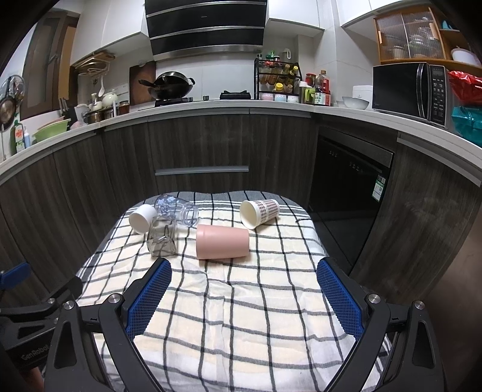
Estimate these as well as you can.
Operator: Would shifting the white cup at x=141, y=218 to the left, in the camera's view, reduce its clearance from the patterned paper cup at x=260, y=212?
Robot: no
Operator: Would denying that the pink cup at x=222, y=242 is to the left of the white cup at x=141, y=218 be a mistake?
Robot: no
